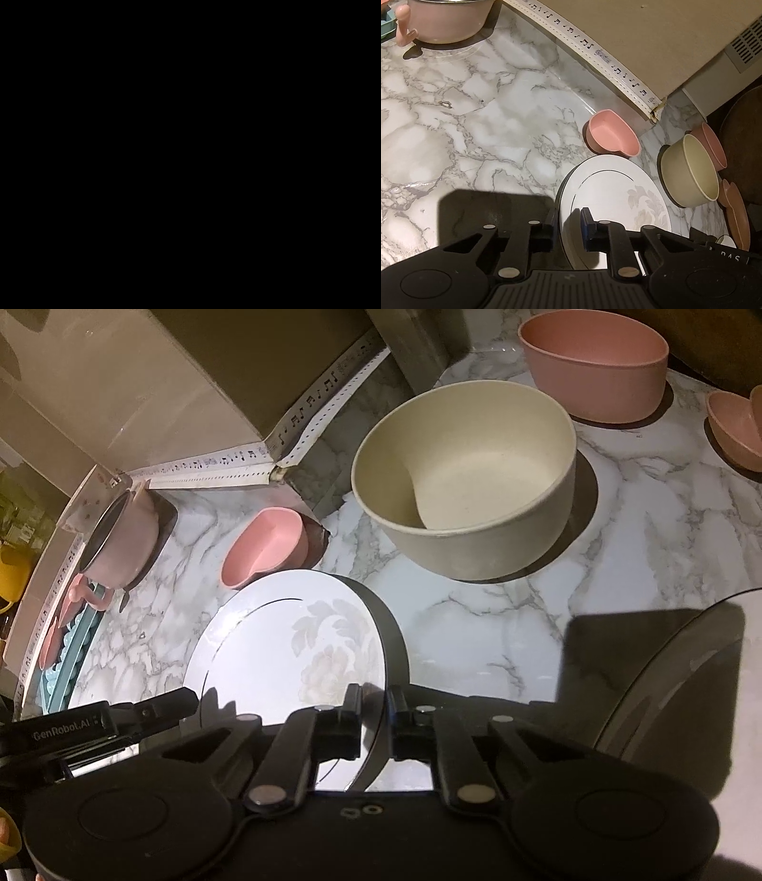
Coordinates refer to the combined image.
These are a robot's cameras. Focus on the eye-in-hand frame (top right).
Pixel (456, 194) and the marble-patterned tabletop at (462, 113) sit about 3.2 inches from each other.
Pixel (585, 6) and pixel (673, 98) sit about 12.8 inches from each other.
Pixel (586, 180) and pixel (446, 193) sit about 5.0 inches from each other.
Pixel (672, 81) and pixel (727, 51) sit about 10.7 inches from each other.
The camera is separated from the marble-patterned tabletop at (462, 113) by 7.0 inches.
The camera is separated from pixel (446, 193) by 5.5 inches.
Subtracting the depth of pixel (586, 180) from that of pixel (673, 98) gives 9.5 inches.
